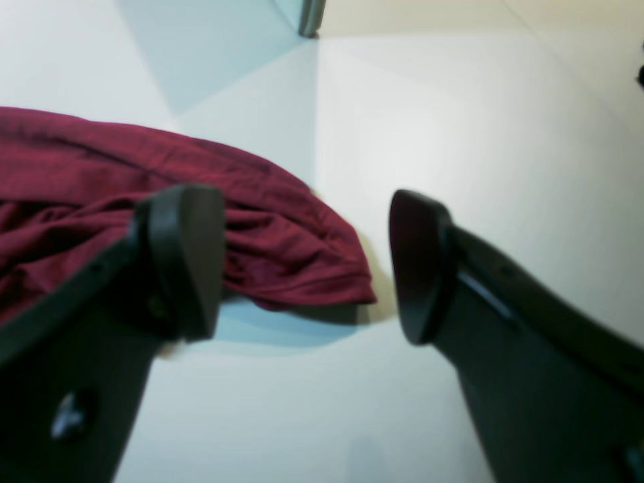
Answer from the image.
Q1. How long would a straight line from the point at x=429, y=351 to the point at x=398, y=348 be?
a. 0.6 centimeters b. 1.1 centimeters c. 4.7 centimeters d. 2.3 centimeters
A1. d. 2.3 centimeters

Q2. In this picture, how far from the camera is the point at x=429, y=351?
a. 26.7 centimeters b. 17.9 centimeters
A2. a. 26.7 centimeters

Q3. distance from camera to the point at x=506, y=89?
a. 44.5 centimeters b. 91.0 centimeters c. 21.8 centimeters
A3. a. 44.5 centimeters

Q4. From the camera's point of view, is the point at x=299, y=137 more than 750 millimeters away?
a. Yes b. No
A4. b. No

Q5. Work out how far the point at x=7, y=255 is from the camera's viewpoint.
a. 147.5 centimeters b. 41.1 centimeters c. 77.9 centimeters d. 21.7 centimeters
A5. d. 21.7 centimeters

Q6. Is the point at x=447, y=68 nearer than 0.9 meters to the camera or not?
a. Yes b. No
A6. a. Yes

